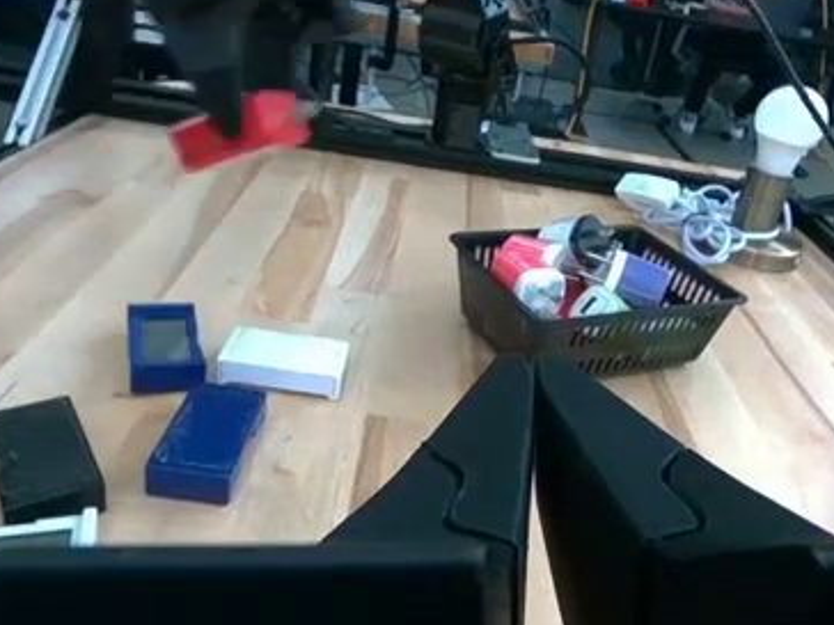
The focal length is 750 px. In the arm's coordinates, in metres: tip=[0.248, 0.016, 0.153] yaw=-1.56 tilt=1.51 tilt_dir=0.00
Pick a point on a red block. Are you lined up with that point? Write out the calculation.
Red block: at (278, 127)
Going straight down, the gripper lands: below the picture
Offset right in the picture: about -0.110 m
Offset up in the picture: about 0.296 m
Picture right, in the arm's axes = (cos(yaw), sin(yaw)) = (cos(-1.56), sin(-1.56)) = (0.011, -1.000)
Picture up, in the arm's axes = (-sin(yaw), cos(yaw)) = (1.000, 0.011)
Move = offset right * picture right + offset up * picture up = -0.110 * (0.011, -1.000) + 0.296 * (1.000, 0.011) = (0.295, 0.113) m
Goal = tip + move = (0.248, 0.016) + (0.295, 0.113) = (0.543, 0.129) m
Length of the move = sqrt(0.295^2 + 0.113^2) = 0.316 m
Lined up (within 0.02 m)? 0.316 >= 0.02, so no
